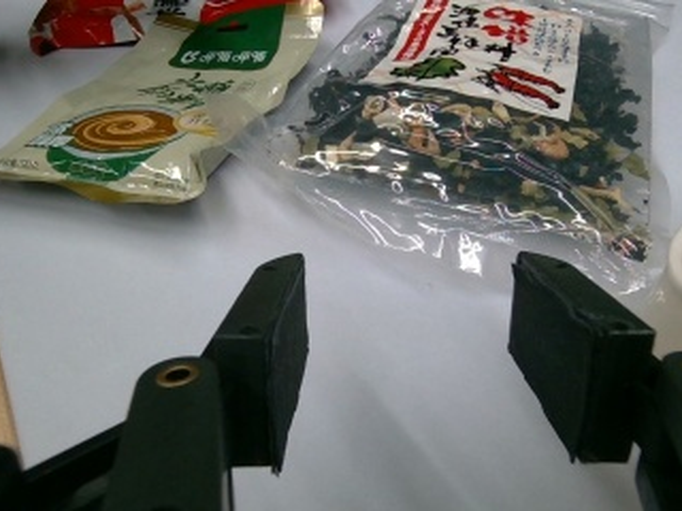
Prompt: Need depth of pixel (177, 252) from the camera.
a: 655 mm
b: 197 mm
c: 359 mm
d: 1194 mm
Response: b

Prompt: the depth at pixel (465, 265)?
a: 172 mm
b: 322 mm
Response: a

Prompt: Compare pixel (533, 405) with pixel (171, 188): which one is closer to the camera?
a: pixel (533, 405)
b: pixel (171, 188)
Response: a

